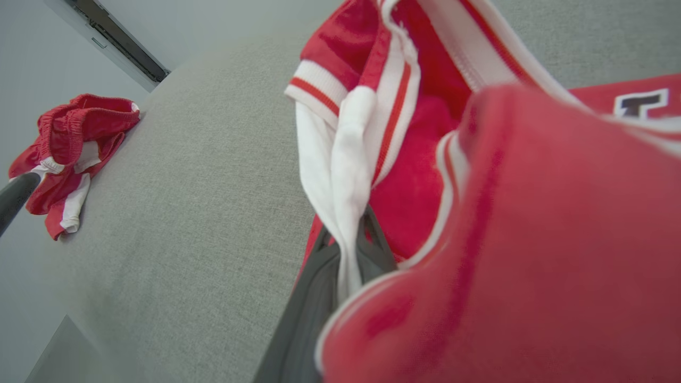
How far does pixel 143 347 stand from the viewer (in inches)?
8.00

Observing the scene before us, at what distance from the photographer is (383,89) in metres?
0.105

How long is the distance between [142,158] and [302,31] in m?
0.273

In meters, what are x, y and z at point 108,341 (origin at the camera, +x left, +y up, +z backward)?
(0.208, -0.136, -0.225)

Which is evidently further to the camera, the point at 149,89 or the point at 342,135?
the point at 149,89

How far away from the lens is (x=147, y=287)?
0.226 meters

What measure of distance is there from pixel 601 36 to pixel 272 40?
36.0 cm

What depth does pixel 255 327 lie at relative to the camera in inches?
6.41

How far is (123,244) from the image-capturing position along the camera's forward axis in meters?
0.271

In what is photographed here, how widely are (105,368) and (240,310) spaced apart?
0.533 ft

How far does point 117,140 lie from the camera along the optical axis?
41.9 cm

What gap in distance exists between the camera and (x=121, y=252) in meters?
0.266

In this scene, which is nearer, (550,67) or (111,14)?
(550,67)

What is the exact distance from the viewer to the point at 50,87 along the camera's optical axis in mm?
646

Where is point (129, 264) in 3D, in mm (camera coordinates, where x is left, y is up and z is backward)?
(207, -72, -252)

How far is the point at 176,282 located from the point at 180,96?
0.317 meters

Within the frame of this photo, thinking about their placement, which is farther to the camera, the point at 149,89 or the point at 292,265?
the point at 149,89

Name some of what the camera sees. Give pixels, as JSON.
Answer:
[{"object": "jersey", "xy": [505, 239]}]
